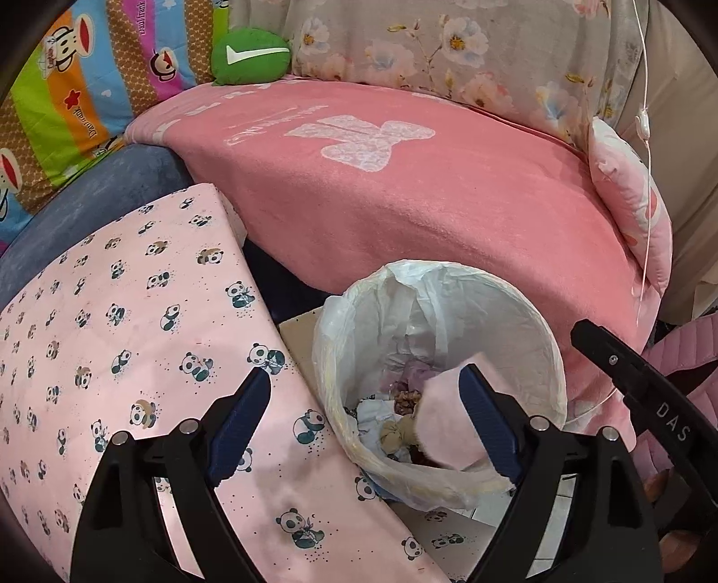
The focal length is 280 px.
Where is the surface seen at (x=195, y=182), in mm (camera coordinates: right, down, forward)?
(-431, -284, 565)

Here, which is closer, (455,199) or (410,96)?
(455,199)

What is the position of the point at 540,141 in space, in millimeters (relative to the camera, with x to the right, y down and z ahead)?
(513, -447, 599)

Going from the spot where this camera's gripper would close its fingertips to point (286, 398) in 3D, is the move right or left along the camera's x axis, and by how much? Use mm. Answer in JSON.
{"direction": "left", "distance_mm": 65}

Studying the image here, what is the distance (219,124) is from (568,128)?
3.214 feet

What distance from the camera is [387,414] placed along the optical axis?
36.3 cm

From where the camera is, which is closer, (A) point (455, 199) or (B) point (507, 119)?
(A) point (455, 199)

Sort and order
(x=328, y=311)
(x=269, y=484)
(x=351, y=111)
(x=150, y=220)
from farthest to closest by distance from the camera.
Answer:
(x=351, y=111), (x=150, y=220), (x=328, y=311), (x=269, y=484)

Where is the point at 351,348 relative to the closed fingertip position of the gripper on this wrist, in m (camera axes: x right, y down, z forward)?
(-0.013, 0.016, 0.126)

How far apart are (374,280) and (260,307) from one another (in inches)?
4.61

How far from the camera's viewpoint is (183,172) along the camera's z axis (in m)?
0.596

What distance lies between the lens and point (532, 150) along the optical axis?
0.526 metres

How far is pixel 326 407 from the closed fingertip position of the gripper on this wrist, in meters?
0.088

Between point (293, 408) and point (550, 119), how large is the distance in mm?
960

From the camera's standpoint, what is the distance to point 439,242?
1.105 ft

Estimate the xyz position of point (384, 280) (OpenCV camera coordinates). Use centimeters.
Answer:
(1.9, -1.4, 27.6)

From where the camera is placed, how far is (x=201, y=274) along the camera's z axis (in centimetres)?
27.8

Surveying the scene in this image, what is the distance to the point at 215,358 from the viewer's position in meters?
0.221

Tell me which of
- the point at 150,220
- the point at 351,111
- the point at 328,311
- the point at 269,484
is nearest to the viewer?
the point at 269,484

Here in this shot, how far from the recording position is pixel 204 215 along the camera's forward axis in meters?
0.345

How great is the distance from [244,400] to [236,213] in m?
0.526

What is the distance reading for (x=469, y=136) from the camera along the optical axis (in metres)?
0.511

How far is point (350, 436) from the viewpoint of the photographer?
0.181 m

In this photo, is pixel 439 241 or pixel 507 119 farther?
pixel 507 119

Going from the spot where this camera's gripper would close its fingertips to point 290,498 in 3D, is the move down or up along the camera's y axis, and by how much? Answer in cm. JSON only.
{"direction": "down", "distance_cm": 11.8}

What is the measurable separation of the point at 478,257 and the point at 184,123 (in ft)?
2.484

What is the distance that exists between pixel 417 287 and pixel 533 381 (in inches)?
7.02
